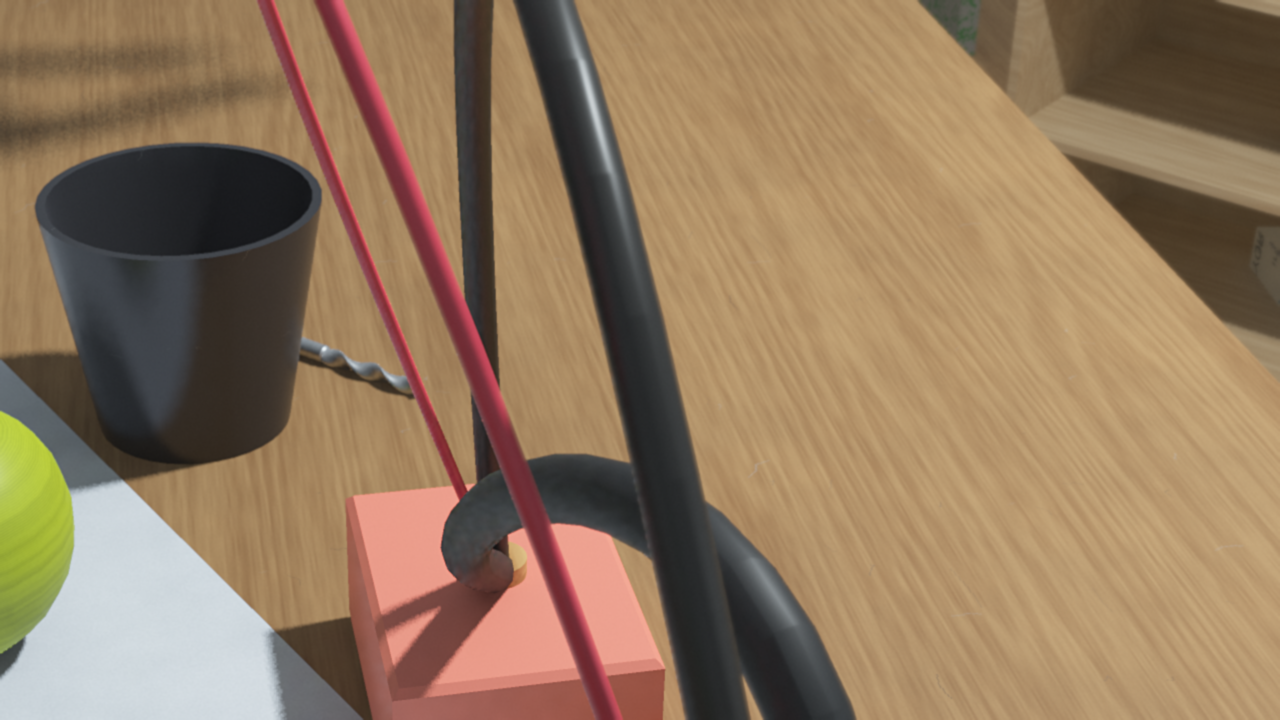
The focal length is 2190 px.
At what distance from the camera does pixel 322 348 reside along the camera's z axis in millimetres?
743

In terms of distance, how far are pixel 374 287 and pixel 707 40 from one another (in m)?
0.58

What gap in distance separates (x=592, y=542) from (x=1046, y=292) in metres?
0.29

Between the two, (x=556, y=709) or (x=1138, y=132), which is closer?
(x=556, y=709)

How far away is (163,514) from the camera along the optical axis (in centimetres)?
66.1

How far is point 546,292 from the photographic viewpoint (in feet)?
2.62

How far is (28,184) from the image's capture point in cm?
86.5

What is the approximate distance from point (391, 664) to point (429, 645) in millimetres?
12

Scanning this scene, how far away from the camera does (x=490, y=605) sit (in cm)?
55.5

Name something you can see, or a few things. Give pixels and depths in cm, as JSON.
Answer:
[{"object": "cup", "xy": [188, 318], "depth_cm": 65.2}]

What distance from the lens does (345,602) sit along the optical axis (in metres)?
0.62

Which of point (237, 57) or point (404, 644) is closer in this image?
point (404, 644)

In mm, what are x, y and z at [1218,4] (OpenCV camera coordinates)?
(513, -315, 1941)

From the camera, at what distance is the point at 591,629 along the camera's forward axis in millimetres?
547

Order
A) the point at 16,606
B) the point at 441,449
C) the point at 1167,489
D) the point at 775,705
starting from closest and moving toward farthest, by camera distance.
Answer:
the point at 775,705, the point at 441,449, the point at 16,606, the point at 1167,489

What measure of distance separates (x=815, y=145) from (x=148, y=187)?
1.050 feet

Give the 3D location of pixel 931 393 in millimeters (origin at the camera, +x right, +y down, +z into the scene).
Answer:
(99, 11, 743)

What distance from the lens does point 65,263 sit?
0.65 m
